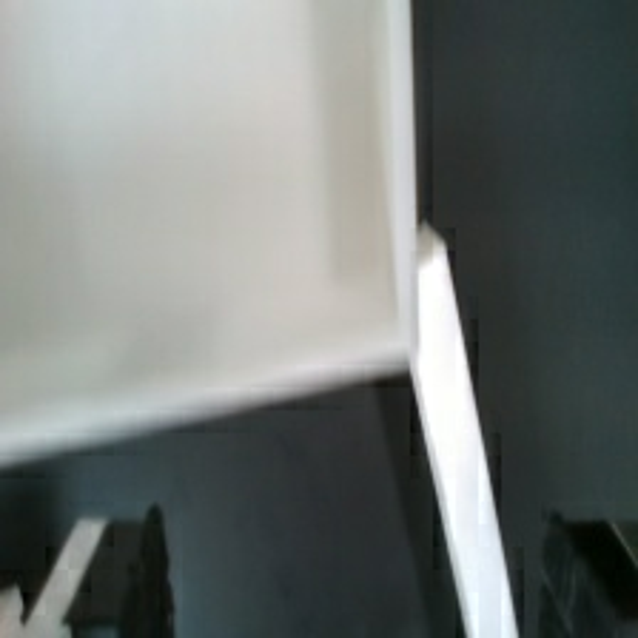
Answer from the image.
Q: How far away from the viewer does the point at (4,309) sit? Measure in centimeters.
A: 21.2 cm or so.
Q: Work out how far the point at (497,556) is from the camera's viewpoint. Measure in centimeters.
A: Maybe 22.4 cm.
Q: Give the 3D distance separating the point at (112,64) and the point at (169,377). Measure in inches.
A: My estimate is 3.3 in.
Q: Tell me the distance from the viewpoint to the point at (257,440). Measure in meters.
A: I'd say 0.230 m.
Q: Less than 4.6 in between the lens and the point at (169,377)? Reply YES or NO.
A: NO
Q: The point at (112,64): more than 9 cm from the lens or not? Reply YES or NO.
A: YES
